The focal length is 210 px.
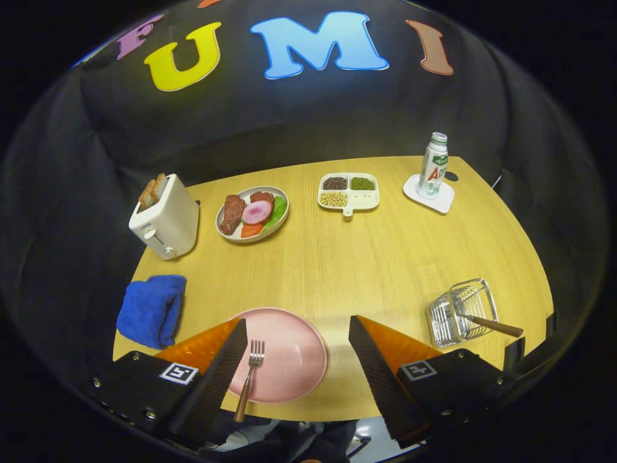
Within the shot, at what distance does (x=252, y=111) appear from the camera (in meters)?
0.54

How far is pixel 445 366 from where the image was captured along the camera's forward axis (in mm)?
57

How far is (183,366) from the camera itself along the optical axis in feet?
0.20

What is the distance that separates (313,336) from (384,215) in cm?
34.9

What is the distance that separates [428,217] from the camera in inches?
18.05

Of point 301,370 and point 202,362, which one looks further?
point 301,370

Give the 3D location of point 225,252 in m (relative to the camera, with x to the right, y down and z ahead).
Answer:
(-0.202, 0.057, 0.485)

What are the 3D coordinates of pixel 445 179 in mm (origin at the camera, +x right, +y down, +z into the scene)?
(433, -194, 547)

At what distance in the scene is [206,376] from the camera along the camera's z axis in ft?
0.20

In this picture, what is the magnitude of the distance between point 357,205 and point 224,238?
0.35 meters

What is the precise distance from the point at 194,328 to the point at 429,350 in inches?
17.05

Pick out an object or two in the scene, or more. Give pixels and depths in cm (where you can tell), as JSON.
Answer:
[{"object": "pink plate", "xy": [294, 360], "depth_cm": 28.3}, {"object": "wooden-handled utensil", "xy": [493, 325]}]

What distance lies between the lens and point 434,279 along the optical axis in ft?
1.13

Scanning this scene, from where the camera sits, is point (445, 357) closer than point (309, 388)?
Yes

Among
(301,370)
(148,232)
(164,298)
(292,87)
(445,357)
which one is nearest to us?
(445,357)

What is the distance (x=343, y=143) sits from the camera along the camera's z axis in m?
0.66

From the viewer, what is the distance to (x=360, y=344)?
11.6 cm

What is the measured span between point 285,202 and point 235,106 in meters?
0.40
